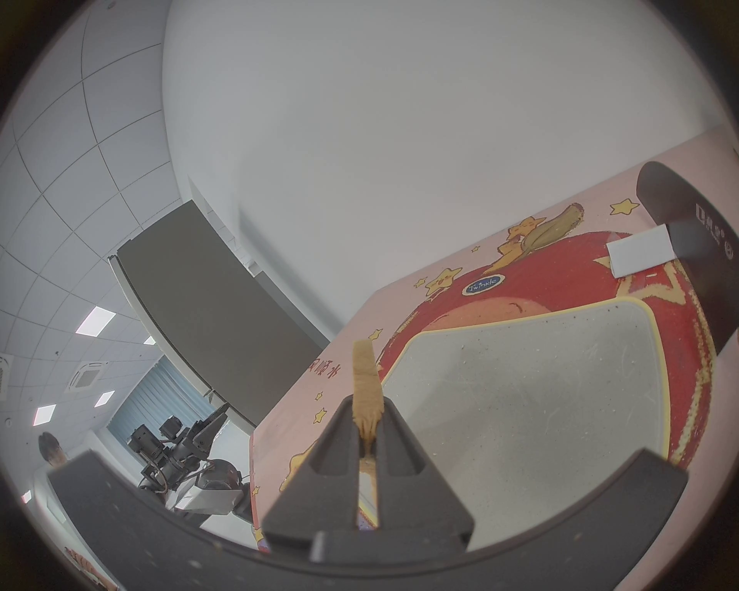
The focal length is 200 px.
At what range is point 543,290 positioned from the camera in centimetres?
15.8

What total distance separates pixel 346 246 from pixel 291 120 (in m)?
0.41

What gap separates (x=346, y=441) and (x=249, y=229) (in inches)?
48.83

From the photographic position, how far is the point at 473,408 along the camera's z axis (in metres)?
0.13

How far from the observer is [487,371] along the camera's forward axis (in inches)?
5.68

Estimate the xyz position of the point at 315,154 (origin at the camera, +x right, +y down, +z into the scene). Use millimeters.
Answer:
(-141, -376, 452)

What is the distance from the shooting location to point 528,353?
125 mm

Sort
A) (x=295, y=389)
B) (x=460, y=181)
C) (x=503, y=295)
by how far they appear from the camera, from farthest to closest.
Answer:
(x=295, y=389)
(x=460, y=181)
(x=503, y=295)

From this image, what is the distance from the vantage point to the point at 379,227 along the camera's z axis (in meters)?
0.51

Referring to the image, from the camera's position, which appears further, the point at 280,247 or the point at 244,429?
the point at 280,247

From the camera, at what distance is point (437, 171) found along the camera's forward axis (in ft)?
1.09

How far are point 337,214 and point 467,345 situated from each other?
51.2 centimetres

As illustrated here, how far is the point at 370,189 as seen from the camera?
0.44 meters

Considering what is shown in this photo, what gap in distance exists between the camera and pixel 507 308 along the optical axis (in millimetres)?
182

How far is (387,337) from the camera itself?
0.34m

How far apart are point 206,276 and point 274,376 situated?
0.52 meters

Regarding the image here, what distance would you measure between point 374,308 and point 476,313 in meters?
0.34

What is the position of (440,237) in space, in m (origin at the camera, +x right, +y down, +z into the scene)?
(0.160, -0.132, 0.424)

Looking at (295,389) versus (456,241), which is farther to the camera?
(295,389)

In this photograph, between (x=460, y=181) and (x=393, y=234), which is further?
(x=393, y=234)

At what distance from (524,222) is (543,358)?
28.2 cm

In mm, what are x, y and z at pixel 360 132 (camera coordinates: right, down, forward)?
(-19, -351, 356)

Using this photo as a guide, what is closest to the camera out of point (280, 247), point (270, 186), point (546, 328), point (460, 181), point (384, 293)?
point (546, 328)
